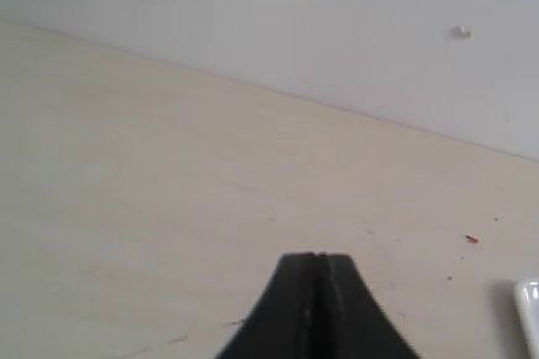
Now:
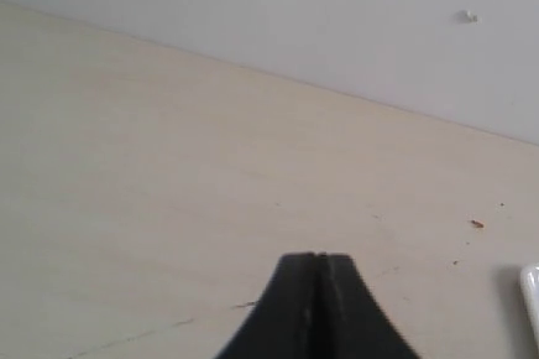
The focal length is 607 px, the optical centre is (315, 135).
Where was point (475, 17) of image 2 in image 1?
[468, 33]
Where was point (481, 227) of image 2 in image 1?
[475, 242]
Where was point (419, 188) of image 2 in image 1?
[414, 203]
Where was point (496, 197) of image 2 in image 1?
[491, 212]
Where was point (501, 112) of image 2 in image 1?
[496, 126]
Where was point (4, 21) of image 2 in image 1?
[1, 36]
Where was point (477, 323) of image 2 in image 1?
[472, 339]
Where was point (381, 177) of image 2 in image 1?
[376, 192]
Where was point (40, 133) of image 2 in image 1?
[35, 148]
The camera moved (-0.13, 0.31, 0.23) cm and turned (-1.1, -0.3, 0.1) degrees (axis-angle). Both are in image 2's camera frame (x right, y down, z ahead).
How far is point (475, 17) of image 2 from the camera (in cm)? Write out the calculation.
Match in image 1: (468, 33)
Lens distortion: small
Corrected for the turn = (468, 33) rotated by (1.1, 0.3, -0.1) degrees = (472, 21)
Parallax in y = 21 - 17 = 4 px, too small to triangulate
Depth by eye ≈ 65.0 cm
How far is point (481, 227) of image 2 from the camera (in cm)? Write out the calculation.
Match in image 1: (475, 242)
Lens distortion: small
Corrected for the turn = (475, 242) rotated by (1.1, 0.3, -0.1) degrees = (478, 230)
Parallax in x = 478 - 481 = -3 px, too small to triangulate
Depth by eye ≈ 53.6 cm
